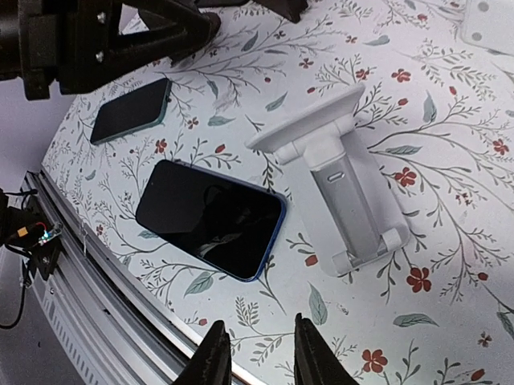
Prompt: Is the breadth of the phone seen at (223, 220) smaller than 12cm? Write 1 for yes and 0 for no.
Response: 1

